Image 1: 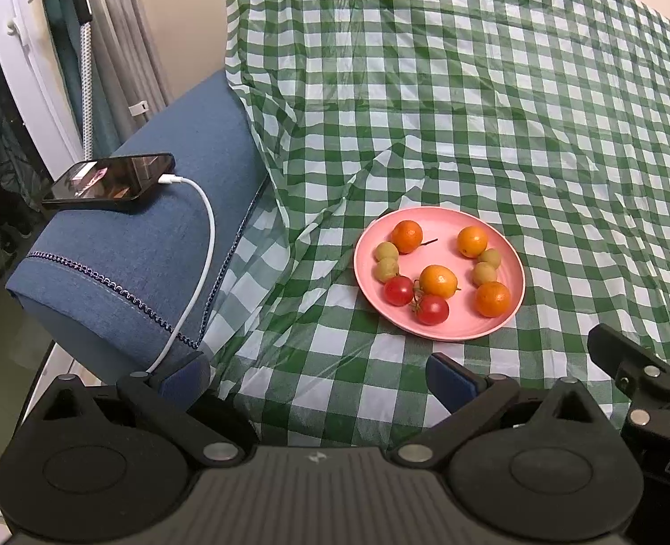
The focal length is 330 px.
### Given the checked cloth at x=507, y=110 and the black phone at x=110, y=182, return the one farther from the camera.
The checked cloth

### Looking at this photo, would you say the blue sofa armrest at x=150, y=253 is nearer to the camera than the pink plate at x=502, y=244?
Yep

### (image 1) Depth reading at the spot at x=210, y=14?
0.68 m

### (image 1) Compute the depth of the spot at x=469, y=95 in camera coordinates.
0.53 m

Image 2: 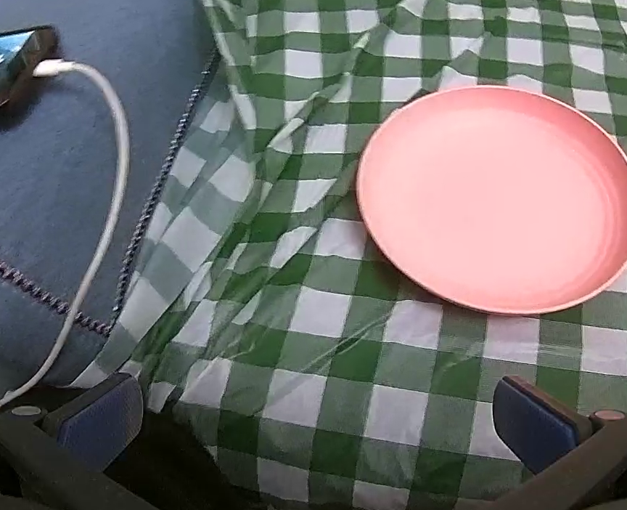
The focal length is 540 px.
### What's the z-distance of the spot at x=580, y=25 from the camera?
0.46 m

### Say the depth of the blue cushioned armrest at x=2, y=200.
0.25 m

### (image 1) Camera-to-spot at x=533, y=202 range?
0.46 m

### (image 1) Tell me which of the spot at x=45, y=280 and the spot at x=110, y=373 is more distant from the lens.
The spot at x=110, y=373

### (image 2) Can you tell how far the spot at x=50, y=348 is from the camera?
0.26 m

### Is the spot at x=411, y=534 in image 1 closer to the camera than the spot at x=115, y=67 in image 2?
Yep

